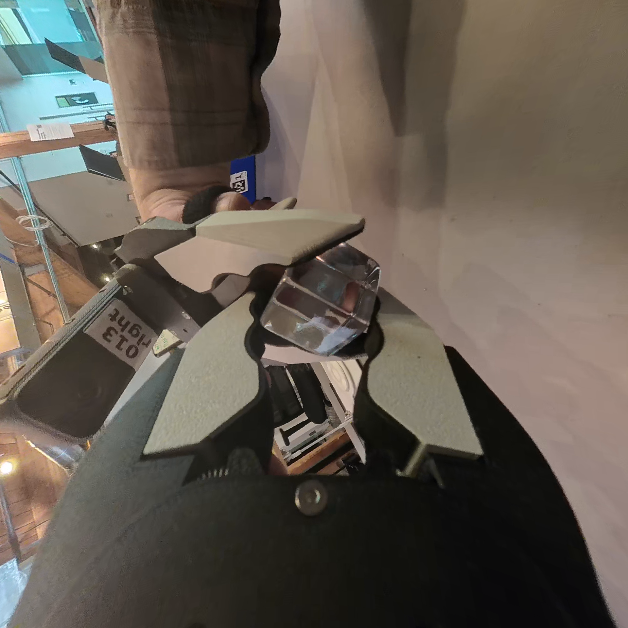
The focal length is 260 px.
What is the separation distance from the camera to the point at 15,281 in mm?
2968

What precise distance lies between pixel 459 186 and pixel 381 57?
0.315ft

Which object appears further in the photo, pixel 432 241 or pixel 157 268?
pixel 432 241

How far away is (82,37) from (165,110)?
711.9cm

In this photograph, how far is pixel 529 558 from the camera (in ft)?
0.15

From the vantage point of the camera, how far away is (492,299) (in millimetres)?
164

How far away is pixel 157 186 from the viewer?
19.3 cm

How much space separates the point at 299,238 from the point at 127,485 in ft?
0.26

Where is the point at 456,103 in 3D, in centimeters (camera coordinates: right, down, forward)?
(7.5, -11.0, 13.8)

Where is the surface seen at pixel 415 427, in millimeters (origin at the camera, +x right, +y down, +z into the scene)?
(25, 28, 65)

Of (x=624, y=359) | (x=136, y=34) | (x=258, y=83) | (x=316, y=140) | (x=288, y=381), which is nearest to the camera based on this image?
(x=624, y=359)

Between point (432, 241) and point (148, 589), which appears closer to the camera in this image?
point (148, 589)

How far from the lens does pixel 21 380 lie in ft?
0.39

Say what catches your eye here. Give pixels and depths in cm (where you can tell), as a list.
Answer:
- clear cube (322, 305)
- plaid sleeve (186, 85): 16.7 cm
- blue marker tag (243, 180): 42.4 cm

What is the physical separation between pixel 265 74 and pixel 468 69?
0.822 ft

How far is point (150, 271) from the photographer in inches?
5.58

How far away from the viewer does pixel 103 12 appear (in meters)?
0.15

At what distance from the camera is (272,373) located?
2.12 m
